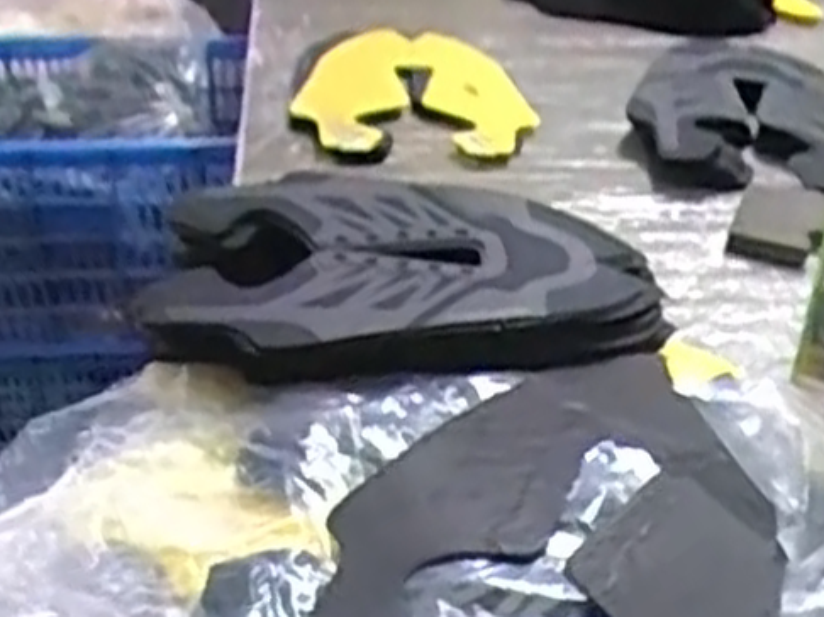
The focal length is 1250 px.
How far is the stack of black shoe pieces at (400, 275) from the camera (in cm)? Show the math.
Edges: (134, 299), (662, 295)
Physical size ≈ 34.2 cm
Size in the image = √((662 - 134)² + (299 - 295)²) = 528 px
Depth = focal length · physical size / size in the image = 1250 · 34.2 / 528 = 81.0 cm
